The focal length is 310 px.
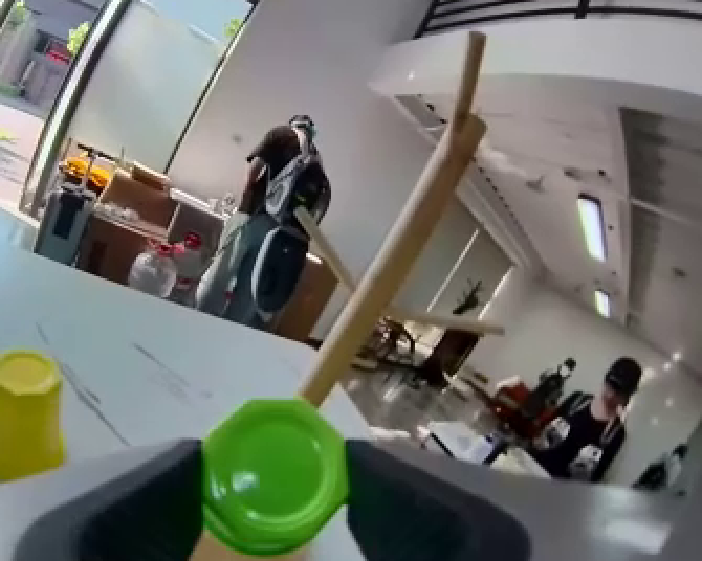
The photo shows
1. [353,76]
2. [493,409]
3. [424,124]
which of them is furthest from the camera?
[493,409]

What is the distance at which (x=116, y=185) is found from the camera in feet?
5.433

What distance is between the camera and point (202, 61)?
2111 mm

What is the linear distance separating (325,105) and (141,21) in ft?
5.594

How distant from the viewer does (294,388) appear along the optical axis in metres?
0.491

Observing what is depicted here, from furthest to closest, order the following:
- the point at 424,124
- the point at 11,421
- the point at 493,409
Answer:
the point at 493,409 → the point at 424,124 → the point at 11,421

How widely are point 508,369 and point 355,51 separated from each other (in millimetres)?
5395

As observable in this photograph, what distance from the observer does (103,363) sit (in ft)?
0.892

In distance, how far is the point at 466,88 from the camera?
0.444 ft

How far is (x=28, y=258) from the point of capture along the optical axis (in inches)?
12.47

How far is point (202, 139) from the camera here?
221.0cm

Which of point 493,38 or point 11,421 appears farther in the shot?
point 493,38

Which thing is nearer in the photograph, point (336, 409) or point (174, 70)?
point (336, 409)

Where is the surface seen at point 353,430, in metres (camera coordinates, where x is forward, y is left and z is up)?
(0.480, -0.010, -0.237)

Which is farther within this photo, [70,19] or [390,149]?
[390,149]

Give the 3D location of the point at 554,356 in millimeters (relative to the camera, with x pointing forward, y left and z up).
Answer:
(5105, -3480, -1245)

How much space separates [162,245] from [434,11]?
10.791ft

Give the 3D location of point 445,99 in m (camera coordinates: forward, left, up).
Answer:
(2.825, -0.948, 1.691)

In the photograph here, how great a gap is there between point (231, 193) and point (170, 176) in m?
0.530

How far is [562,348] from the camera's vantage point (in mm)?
5044

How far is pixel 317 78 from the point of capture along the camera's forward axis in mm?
2484

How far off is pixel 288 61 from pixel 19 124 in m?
2.284

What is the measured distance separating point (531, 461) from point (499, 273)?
184.21 inches
